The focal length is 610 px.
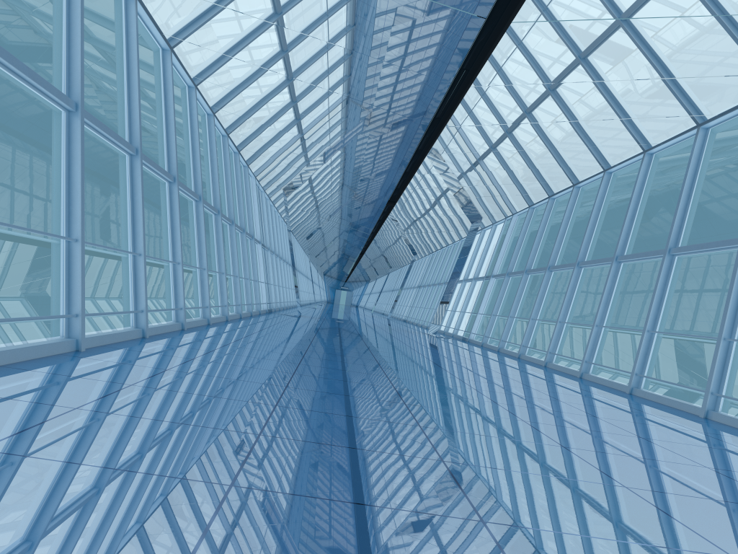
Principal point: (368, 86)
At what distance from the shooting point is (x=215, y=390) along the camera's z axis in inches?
177

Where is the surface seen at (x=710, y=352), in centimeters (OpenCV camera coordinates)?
(1741, 1354, 3113)

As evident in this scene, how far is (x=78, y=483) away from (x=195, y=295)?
2105cm

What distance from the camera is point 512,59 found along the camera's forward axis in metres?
7.08

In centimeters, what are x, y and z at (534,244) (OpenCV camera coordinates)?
(483, 459, 1781)

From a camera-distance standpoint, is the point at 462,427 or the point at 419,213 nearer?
the point at 462,427

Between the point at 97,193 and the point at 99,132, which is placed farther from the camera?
the point at 97,193

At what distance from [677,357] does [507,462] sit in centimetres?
3216

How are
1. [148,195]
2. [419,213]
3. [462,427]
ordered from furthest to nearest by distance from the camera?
[148,195], [419,213], [462,427]

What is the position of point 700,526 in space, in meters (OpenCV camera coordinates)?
(1.52, 2.01, 2.79)

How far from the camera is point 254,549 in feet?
6.12

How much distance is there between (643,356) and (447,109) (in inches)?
193

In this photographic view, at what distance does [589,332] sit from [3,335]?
26701 millimetres

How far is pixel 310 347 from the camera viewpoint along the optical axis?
941 centimetres

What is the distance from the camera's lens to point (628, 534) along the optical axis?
2.52 m

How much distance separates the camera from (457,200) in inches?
706

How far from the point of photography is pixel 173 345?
6945mm

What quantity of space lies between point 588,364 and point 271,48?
324 inches

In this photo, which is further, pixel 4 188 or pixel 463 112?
pixel 4 188

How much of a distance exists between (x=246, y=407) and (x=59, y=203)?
28.1 metres

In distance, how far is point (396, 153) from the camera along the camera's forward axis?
1218cm

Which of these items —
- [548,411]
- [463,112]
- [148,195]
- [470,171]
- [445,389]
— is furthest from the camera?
[148,195]

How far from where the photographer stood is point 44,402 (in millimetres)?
3350
